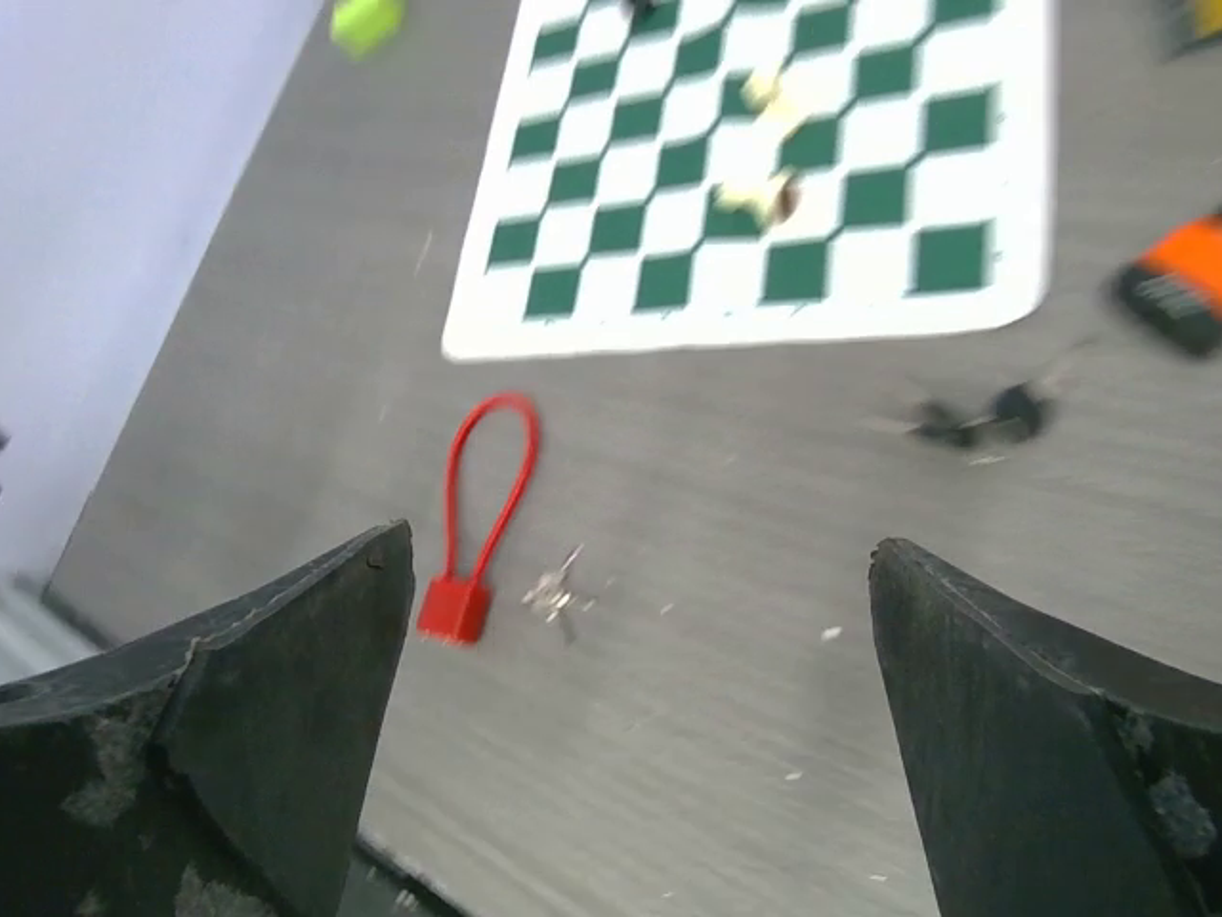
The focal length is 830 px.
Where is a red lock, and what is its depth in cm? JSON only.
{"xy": [457, 600], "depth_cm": 43.5}
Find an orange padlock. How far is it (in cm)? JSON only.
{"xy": [1209, 276], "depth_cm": 30.5}
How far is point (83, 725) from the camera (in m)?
0.065
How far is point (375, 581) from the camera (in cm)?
13.3
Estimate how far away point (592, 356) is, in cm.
45.4
